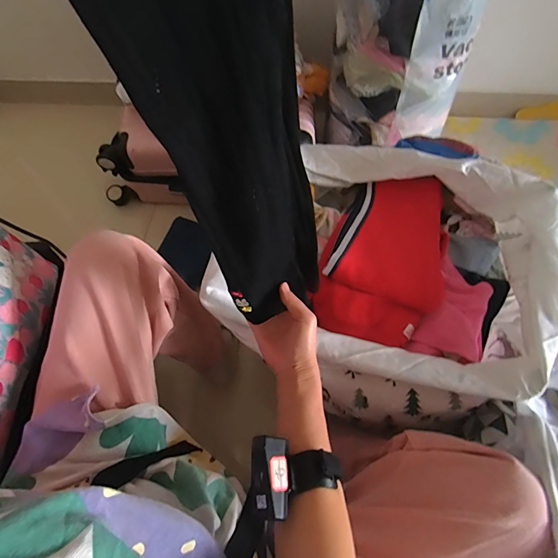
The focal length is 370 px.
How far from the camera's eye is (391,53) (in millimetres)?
790

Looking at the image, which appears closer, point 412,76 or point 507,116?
point 412,76

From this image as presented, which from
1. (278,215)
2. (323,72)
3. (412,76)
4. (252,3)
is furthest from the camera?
(323,72)

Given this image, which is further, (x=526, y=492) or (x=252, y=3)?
(x=526, y=492)

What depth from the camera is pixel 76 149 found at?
4.439 ft

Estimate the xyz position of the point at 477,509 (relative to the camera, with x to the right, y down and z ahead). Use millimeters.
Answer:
(206, 239, 388)

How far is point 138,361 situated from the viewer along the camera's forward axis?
1.720ft

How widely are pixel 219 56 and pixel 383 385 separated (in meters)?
0.486

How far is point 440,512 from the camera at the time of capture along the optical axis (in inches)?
15.73

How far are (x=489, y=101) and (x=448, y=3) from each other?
692 mm

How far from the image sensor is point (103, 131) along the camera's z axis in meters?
1.339

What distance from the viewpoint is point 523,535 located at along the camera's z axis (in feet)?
1.205

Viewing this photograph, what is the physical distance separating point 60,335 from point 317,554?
39.6 cm

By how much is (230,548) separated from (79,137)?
1419 millimetres

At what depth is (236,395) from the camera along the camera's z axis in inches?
45.90

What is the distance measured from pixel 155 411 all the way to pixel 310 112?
89.6 centimetres

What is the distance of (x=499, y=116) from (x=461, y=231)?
82.6cm

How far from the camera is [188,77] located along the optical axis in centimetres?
21.6

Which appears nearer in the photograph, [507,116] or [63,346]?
[63,346]

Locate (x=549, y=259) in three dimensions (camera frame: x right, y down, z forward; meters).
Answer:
(0.392, -0.029, 0.542)

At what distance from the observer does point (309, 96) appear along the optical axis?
1043 mm

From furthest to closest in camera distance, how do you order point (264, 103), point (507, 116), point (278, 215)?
point (507, 116), point (278, 215), point (264, 103)

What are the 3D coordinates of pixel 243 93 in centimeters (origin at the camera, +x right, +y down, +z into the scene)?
(-2.2, -11.6, 23.3)
